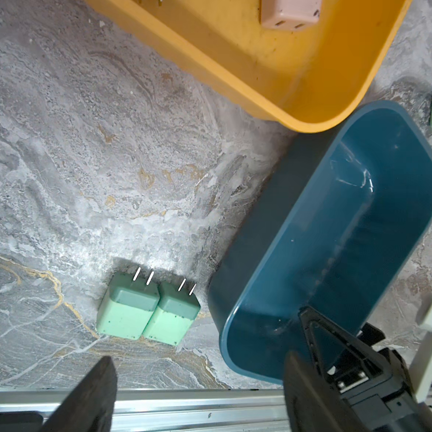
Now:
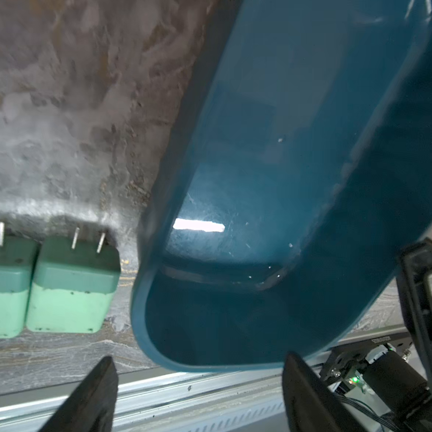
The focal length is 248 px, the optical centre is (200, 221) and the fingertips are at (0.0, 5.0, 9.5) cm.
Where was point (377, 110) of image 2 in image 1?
[347, 229]
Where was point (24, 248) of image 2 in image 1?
[154, 286]
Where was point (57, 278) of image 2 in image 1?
[171, 306]
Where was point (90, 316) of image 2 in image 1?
[178, 333]
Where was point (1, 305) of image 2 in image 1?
[140, 318]
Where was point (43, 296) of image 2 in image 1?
[161, 316]
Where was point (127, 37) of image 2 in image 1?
[225, 189]
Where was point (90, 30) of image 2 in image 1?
[211, 186]
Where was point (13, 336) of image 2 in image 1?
[134, 339]
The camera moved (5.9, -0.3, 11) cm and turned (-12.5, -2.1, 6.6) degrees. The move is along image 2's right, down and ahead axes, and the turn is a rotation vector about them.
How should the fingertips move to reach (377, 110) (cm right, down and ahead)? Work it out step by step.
Match in image 1: (347, 229)
Lens distortion: small, but non-square pixels can throw off triangulation
Depth ≈ 17.2 cm
Right of the camera ≈ 12.3 cm
Down from the camera ≈ -7.2 cm
Offset = (right, down, depth) - fingertips = (12.3, -7.2, 17.2) - (0.0, 5.0, 9.5) = (12.3, -12.2, 7.7) cm
Is that point where the fingertips would close? no
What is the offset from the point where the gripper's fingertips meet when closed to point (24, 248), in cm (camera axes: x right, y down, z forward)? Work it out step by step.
Match in image 1: (154, 286)
Lens distortion: small
Without the rotation = (154, 286) rotated by (12.5, 2.1, -6.6) degrees = (169, 234)
Shift in x = 169 - 24 = 145 px
Pixels from centre = 169 - 200 = -31 px
Depth = (focal length · move right - pixels from centre · move ahead) / shift = (248 · 5.9 - (-31) · 11) / 145 = (1463.2 - (-341)) / 145 = 1804.2 / 145 = 12.4 cm
Right of the camera = (x - centre x) · depth / focal length = (24 - 200) · 12.4 / 248 = -8.8 cm
Down from the camera = (y - centre y) · depth / focal length = (248 - 221) · 12.4 / 248 = 1.4 cm
Offset = (right, down, depth) - fingertips = (-8.8, 1.4, 12.4) - (0.0, 5.0, 9.5) = (-8.8, -3.6, 2.9) cm
Is that point where the fingertips would close? no
